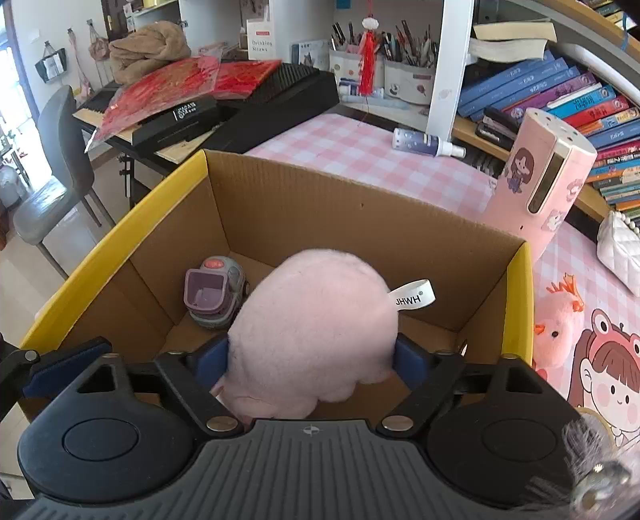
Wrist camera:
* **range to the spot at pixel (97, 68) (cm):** 140.2
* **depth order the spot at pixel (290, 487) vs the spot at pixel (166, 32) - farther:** spot at pixel (166, 32)
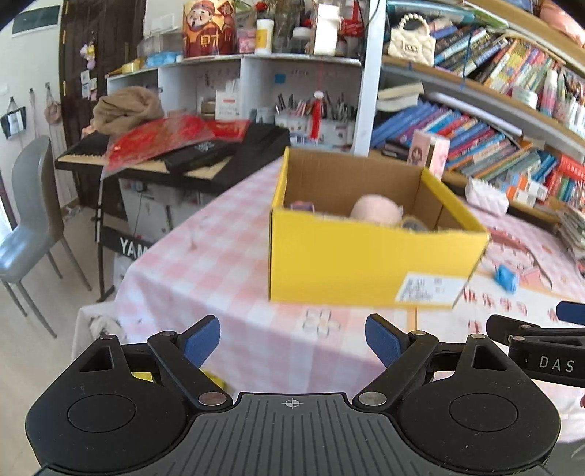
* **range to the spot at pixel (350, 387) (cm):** 28.1
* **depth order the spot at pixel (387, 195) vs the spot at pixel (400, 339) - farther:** spot at pixel (387, 195)
